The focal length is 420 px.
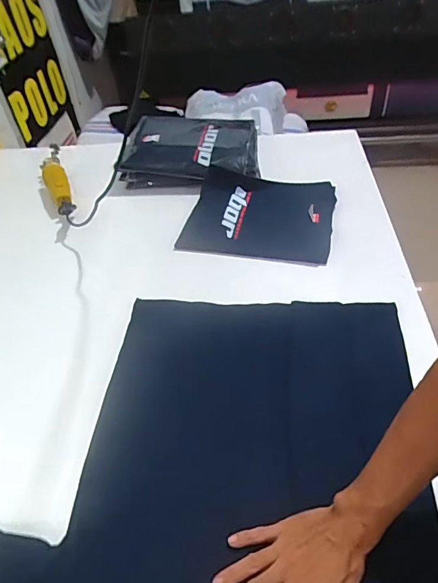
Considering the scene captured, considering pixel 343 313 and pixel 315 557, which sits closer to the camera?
pixel 315 557

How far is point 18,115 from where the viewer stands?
2.006 meters

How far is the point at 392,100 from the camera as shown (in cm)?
232.0

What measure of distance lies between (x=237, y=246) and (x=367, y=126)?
6.148ft

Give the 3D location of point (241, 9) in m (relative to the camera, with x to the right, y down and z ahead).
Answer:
(0.116, -1.480, 2.224)

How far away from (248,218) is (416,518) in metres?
0.684

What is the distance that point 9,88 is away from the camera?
6.204ft

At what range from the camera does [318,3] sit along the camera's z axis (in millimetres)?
2170

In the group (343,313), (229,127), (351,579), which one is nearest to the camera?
(351,579)

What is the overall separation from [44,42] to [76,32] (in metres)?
0.318

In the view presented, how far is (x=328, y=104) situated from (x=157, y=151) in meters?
1.524

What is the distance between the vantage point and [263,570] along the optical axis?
1.589 feet

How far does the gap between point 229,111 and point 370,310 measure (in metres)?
0.890

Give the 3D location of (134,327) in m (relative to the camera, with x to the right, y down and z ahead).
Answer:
(-0.158, 0.068, 0.792)

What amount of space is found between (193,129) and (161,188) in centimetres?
20.0

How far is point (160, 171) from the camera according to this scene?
113.5 cm

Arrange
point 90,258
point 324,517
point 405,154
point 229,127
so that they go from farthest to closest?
point 405,154 → point 229,127 → point 90,258 → point 324,517

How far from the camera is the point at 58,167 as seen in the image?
1146 mm

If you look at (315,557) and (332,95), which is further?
(332,95)

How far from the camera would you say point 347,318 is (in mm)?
765

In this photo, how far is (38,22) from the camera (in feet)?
6.936

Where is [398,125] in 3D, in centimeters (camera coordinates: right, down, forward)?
(102.1, -95.0, 242.2)

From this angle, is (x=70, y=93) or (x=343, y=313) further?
(x=70, y=93)
